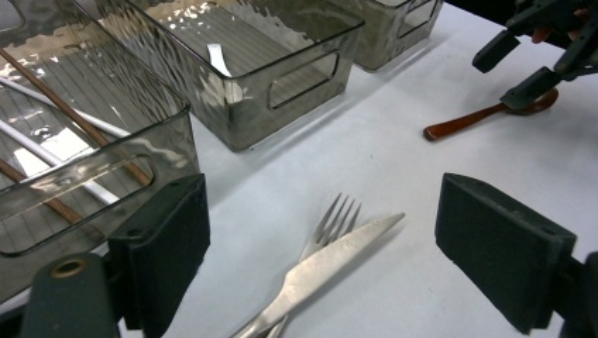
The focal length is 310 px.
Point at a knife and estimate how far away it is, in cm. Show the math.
Location: (308, 276)
Opposite edges: (306, 259), (324, 282)
Span in the image = √((324 − 306)² + (282 − 259)²) = 29 px
Physical span ≈ 1.8 cm
Distance = focal length × physical span / span in the image = 310 × 1.8 / 29 = 19.2 cm
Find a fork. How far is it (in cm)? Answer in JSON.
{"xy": [326, 233], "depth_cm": 22.3}
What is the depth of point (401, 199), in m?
0.250
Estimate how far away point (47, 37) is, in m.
0.316
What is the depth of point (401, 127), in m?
0.306
